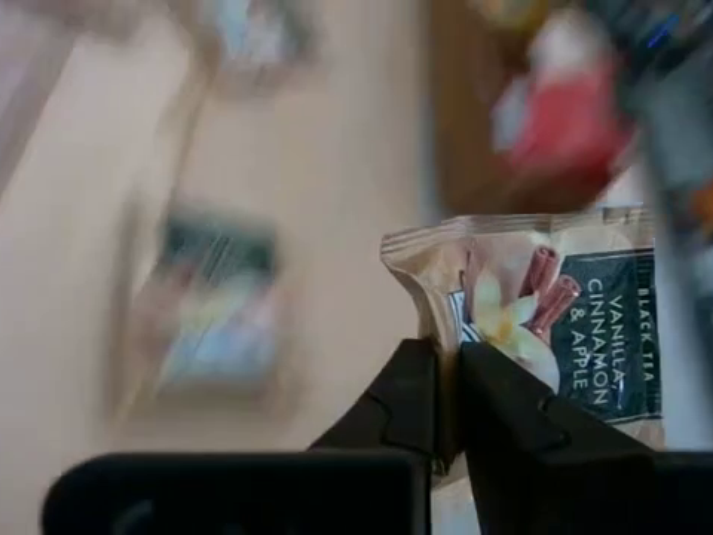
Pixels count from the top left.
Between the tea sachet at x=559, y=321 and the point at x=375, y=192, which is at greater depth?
the point at x=375, y=192

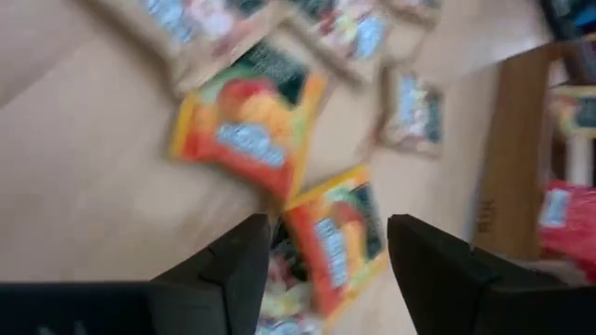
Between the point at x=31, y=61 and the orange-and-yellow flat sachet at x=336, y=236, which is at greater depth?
the orange-and-yellow flat sachet at x=336, y=236

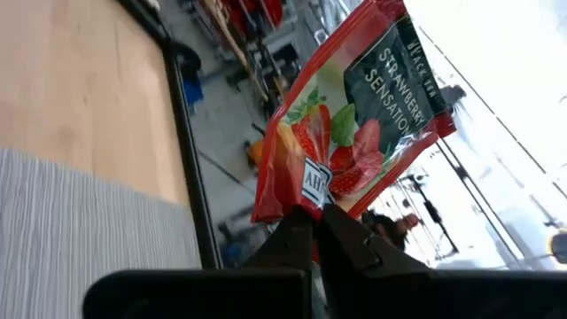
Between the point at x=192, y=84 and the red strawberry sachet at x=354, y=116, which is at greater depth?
the point at x=192, y=84

